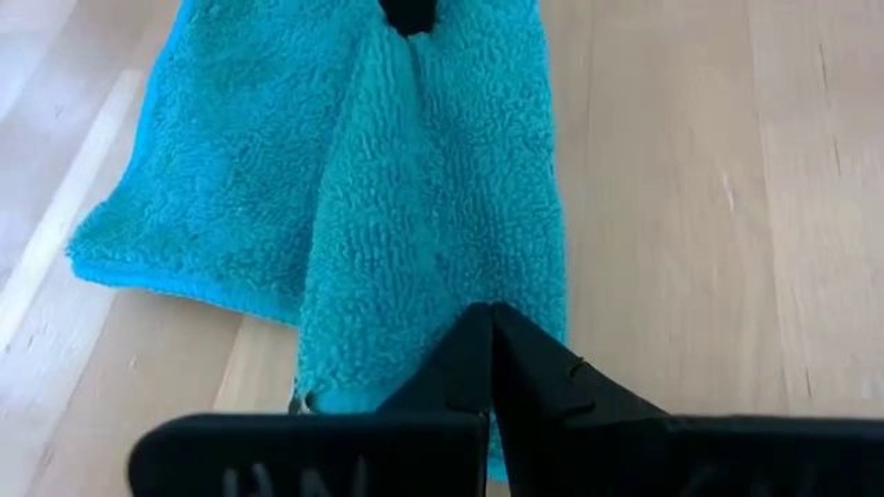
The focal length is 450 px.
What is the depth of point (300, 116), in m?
0.14
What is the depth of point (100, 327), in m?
0.13
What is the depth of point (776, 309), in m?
0.10
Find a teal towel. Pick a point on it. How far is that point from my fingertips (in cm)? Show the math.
Where the fingertips would meet: pixel (487, 331), depth ≈ 11.0 cm
Teal towel: pixel (456, 298), depth ≈ 10.9 cm
Forward = object depth - fingertip depth = 10.9 - 11.0 = -0.1 cm
Right of the fingertips ≈ -0.8 cm
Down from the fingertips ≈ -0.8 cm
Total distance = sqrt(forward^2 + right^2 + down^2) = sqrt((-0.1)^2 + (-0.8)^2 + (-0.8)^2) = 1.1 cm
